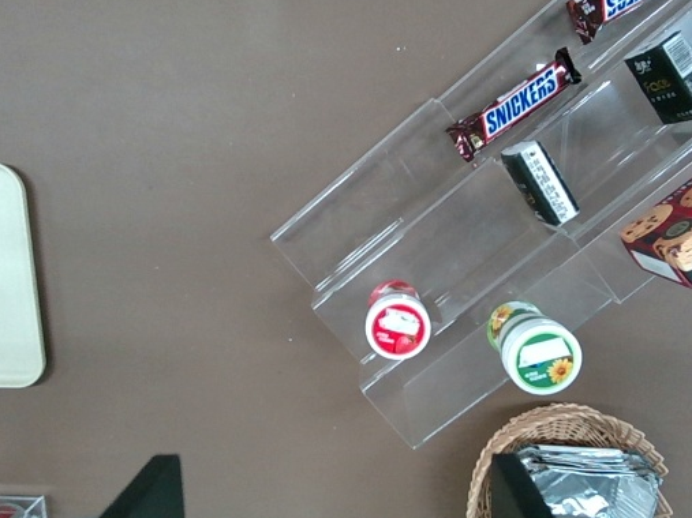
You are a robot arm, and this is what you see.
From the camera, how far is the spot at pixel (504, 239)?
22.9 in.

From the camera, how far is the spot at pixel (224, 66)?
22.1 in.

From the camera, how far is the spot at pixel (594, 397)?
23.7 in.

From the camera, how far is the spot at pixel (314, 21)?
21.6 in.

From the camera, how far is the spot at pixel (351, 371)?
24.2 in.

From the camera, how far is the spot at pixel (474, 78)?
21.6 in.

